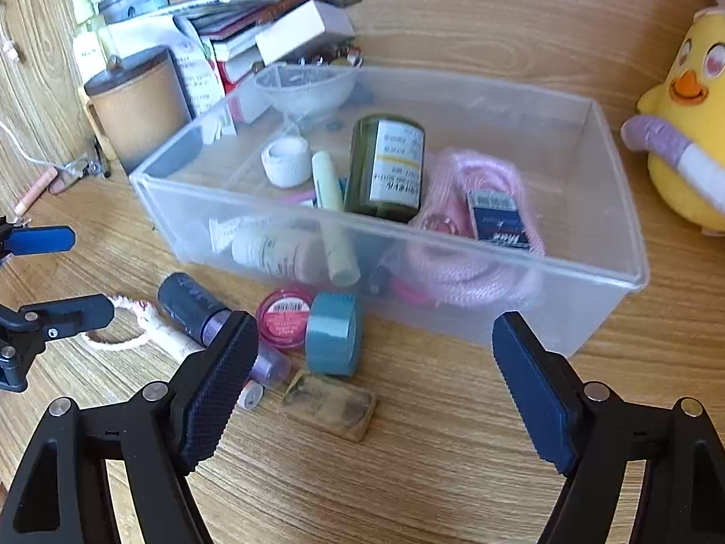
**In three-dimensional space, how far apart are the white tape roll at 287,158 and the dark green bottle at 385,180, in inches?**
4.3 in.

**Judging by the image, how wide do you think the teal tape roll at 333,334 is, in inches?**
0.9 in.

